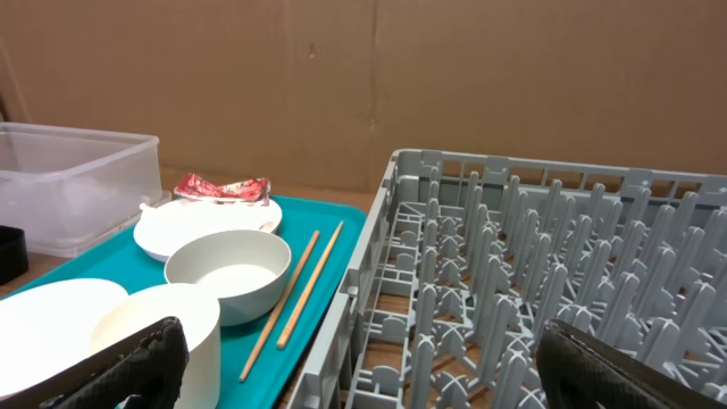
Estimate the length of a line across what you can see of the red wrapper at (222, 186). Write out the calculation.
Actual size ≈ 12.9 cm
Edges: (179, 183), (268, 191)
Size in the image = √((268 - 179)² + (191 - 183)²) = 89 px
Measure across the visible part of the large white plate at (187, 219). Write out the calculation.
Actual size ≈ 18.1 cm
Edges: (135, 239), (275, 203)
Size in the image = √((275 - 135)² + (239 - 203)²) = 145 px
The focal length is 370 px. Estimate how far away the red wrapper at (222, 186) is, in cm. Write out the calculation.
Depth = focal length · actual size / size in the image = 370 · 12.9 / 89 = 53.6 cm
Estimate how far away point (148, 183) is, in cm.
54.6
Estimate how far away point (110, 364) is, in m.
0.07
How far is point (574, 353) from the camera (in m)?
0.08
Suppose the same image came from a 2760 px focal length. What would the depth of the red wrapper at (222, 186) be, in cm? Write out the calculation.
Depth = focal length · actual size / size in the image = 2760 · 12.9 / 89 = 400.0 cm
